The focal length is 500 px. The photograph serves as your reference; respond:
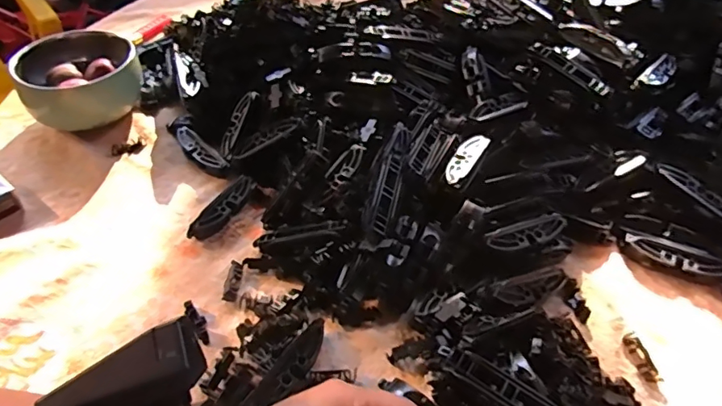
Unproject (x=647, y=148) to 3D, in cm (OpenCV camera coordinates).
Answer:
(25.5, -5.1, 49.6)

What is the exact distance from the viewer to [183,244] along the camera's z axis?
1.326 ft

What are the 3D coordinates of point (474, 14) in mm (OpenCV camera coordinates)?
(122, -207, 564)

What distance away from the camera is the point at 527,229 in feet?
1.367

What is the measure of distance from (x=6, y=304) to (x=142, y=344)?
0.668ft

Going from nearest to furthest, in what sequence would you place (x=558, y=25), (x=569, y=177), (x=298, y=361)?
(x=298, y=361) < (x=569, y=177) < (x=558, y=25)

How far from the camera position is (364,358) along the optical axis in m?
0.357

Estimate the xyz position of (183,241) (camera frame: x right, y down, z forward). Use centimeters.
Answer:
(-14.8, 3.2, 40.5)

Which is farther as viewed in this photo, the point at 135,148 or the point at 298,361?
the point at 135,148

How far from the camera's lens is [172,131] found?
49.7 centimetres

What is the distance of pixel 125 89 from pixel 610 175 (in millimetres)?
460

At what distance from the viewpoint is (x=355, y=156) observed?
17.13 inches

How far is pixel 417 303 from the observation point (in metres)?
0.383

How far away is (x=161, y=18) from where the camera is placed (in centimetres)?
66.8

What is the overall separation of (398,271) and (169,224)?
0.198 m

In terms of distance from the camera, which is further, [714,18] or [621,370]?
[714,18]

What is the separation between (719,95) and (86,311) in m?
0.588

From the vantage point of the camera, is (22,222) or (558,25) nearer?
(22,222)

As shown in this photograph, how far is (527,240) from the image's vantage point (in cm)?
41.2

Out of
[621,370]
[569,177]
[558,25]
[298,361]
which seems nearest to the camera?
[298,361]

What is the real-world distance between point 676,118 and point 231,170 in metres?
0.415

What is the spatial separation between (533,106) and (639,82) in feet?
0.306

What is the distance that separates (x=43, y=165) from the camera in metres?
0.448
